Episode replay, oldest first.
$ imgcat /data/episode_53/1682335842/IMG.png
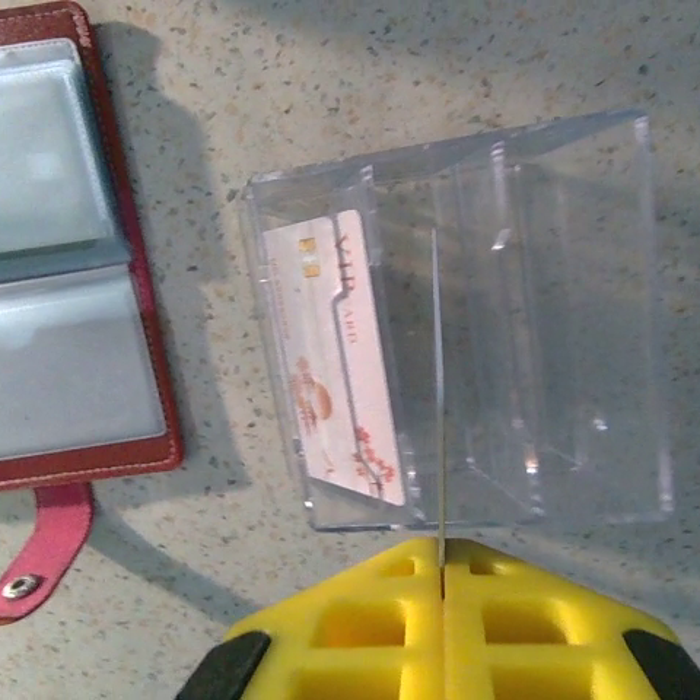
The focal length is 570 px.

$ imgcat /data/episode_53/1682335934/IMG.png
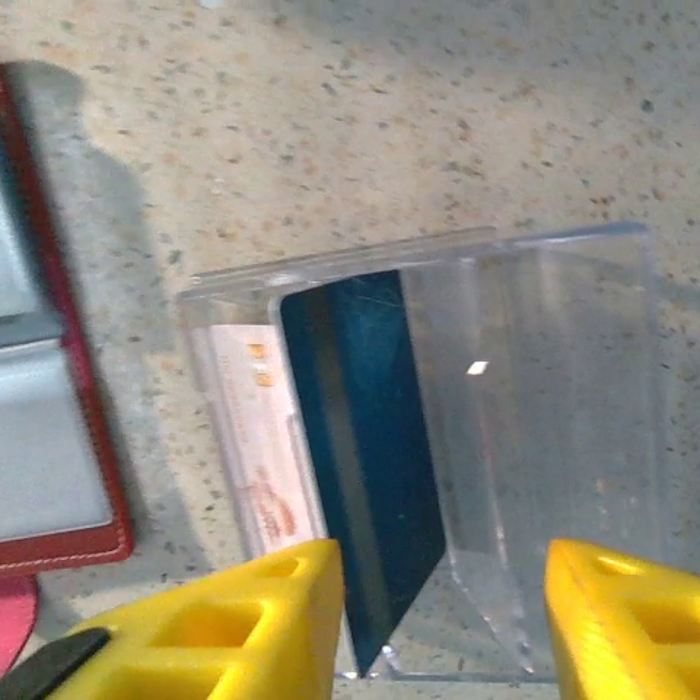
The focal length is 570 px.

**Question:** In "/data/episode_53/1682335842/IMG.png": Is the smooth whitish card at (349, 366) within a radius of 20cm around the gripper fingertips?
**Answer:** yep

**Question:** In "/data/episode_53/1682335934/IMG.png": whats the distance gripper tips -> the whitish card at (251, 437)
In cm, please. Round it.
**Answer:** 9cm

